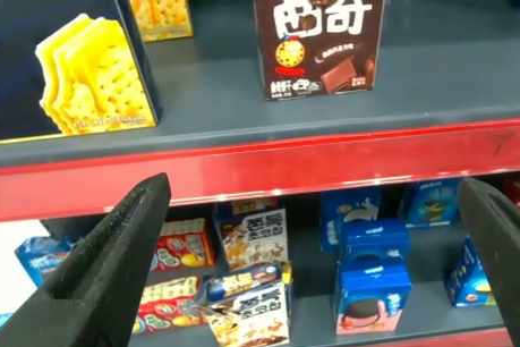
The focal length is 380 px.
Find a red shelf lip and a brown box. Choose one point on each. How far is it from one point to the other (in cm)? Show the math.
Red shelf lip: at (49, 191), depth ~ 26.9 cm
Brown box: at (318, 33), depth ~ 27.0 cm
Difference in the image plane ~ 22.4 cm
Depth difference = 27.0 - 26.9 = 0.1 cm
Total distance = sqrt(difference in the image plane**2 + depth difference**2) = sqrt(22.4**2 + 0.1**2) = 22.4 cm
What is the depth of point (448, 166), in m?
0.296
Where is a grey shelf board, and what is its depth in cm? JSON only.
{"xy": [479, 61], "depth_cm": 34.5}
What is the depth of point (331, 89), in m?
0.304
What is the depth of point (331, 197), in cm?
63.3
